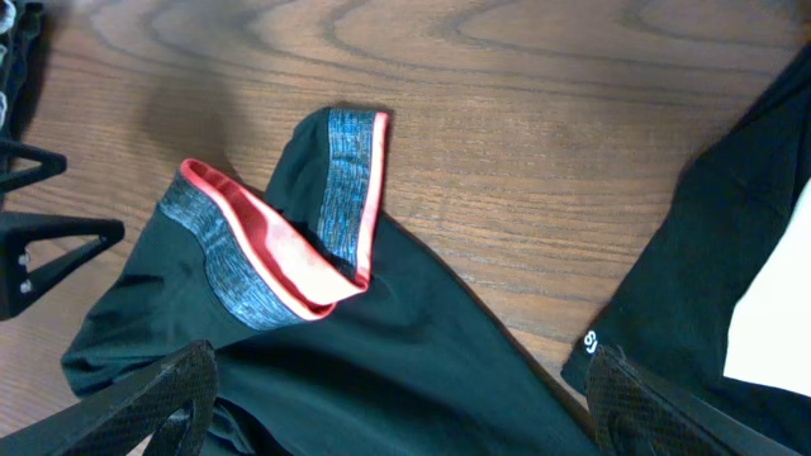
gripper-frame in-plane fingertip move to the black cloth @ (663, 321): Right by 0.17 m, down by 0.09 m
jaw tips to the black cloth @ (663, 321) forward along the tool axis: 0.14 m
